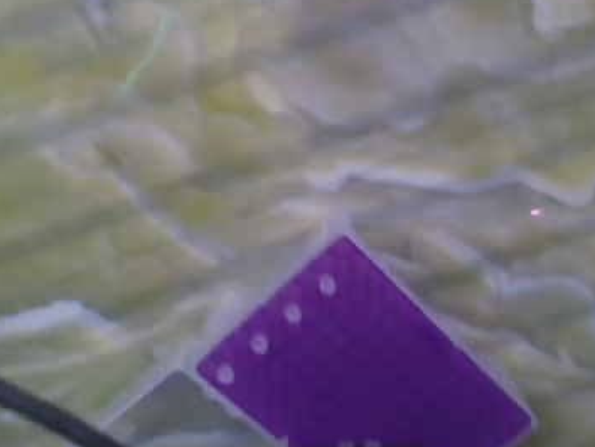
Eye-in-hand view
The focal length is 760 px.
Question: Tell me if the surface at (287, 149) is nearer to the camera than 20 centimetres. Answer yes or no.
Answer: no

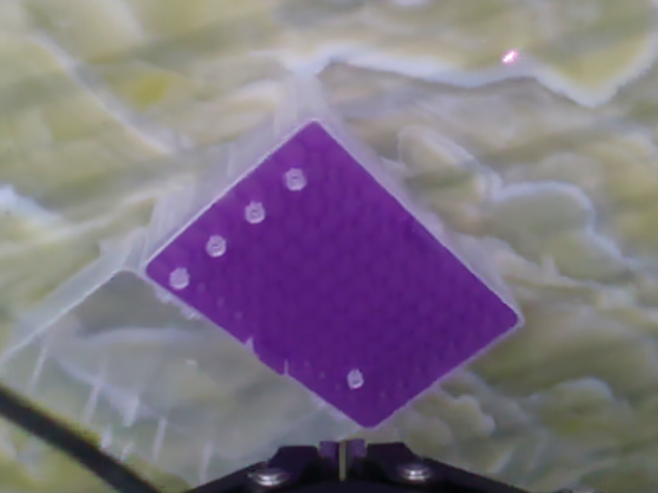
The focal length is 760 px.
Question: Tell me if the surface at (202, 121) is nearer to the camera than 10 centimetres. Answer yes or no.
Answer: no

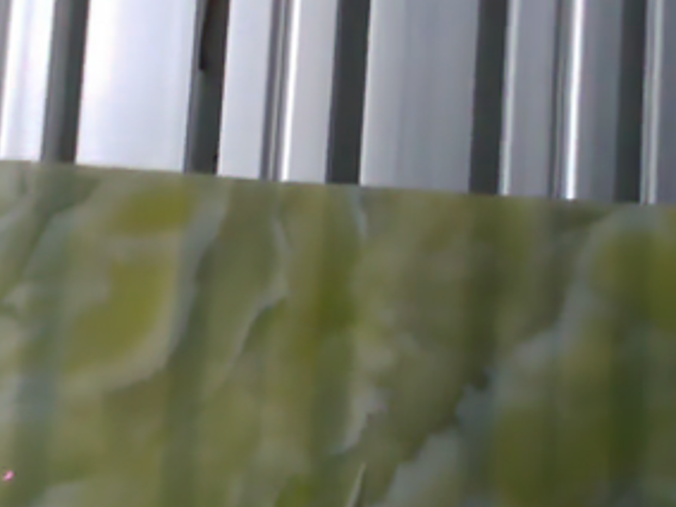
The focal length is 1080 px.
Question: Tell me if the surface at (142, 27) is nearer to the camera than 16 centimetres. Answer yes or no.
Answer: no

